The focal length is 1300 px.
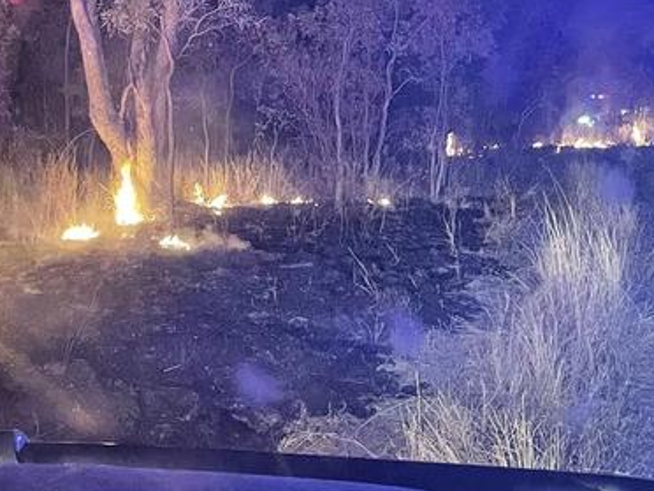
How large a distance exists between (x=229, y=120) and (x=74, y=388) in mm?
13962

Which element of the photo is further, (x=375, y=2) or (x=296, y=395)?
(x=375, y=2)

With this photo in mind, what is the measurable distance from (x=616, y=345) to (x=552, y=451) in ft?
8.48

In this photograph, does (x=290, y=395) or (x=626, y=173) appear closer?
(x=290, y=395)

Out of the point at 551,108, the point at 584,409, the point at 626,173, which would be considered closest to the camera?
the point at 584,409

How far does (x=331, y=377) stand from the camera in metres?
9.38

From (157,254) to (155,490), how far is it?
39.0ft

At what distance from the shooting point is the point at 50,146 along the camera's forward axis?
2104cm

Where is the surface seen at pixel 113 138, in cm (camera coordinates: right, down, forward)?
(-298, -150, 1805)

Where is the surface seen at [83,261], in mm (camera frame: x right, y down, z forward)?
(-2635, 172, 14004)

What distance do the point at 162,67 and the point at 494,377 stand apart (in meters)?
10.6

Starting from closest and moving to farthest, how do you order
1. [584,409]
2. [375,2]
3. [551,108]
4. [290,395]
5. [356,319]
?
[584,409]
[290,395]
[356,319]
[375,2]
[551,108]

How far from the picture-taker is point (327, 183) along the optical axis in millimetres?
20351

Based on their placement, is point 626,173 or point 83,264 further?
point 626,173

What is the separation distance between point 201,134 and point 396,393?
1494 cm

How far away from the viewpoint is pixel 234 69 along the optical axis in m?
22.1

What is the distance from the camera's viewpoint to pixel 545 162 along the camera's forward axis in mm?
26035

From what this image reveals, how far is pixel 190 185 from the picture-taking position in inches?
772

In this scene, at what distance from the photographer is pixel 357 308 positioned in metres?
11.7

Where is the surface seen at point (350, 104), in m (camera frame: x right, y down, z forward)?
(0.39, -2.29, 21.14)

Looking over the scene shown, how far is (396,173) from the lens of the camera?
2199 cm

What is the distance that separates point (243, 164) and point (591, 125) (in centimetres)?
1800

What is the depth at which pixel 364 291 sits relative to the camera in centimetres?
1251
